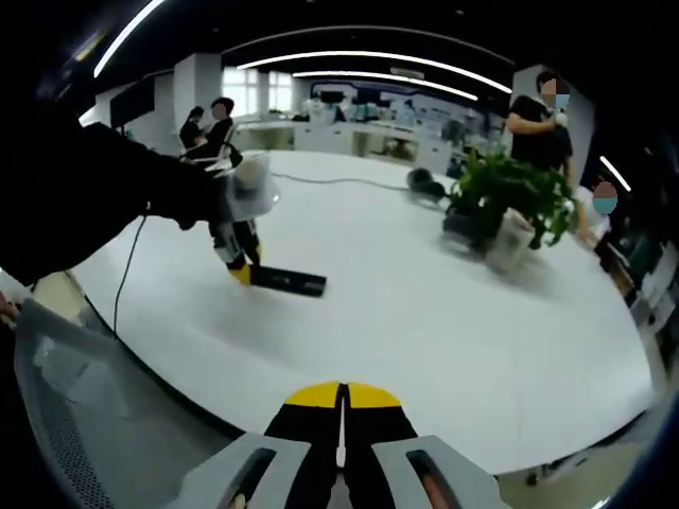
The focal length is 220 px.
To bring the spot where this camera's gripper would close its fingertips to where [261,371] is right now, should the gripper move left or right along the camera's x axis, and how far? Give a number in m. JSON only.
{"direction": "left", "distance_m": 0.109}

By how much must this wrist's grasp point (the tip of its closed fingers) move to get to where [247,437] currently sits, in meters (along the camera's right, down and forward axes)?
(-0.038, -0.007, -0.079)

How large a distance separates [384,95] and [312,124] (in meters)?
2.080

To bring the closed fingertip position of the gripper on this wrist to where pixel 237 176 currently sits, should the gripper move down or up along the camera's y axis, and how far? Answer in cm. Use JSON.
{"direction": "up", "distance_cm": 16.0}

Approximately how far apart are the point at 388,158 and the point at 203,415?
3.270 metres

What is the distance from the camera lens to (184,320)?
0.283 metres

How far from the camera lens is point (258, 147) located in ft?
9.231

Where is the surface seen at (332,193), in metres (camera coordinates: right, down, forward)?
(-0.023, -0.237, 0.649)

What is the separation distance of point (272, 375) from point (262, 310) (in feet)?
0.348

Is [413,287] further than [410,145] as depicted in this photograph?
No

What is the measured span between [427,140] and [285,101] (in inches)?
139.97

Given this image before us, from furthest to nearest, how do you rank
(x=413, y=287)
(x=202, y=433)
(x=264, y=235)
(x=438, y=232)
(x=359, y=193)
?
1. (x=359, y=193)
2. (x=438, y=232)
3. (x=264, y=235)
4. (x=413, y=287)
5. (x=202, y=433)

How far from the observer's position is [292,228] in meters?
0.488

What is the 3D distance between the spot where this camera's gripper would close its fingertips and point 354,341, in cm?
16.7

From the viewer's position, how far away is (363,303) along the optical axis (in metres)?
0.342

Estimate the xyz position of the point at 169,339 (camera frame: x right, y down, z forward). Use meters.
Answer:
(-0.256, 0.102, 0.253)

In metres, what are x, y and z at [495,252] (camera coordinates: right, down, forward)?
(0.355, -0.044, 0.421)

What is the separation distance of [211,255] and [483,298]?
21.46 inches

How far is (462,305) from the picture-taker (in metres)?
0.349

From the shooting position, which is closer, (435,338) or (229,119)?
(435,338)

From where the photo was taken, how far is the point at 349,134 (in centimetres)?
236.2

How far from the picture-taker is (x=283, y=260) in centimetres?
40.5

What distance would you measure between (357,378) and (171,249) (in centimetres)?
47.5

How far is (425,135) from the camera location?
2243 mm

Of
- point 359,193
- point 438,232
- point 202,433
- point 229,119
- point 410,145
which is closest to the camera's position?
point 202,433

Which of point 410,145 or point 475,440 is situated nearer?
point 475,440

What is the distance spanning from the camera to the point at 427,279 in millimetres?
394
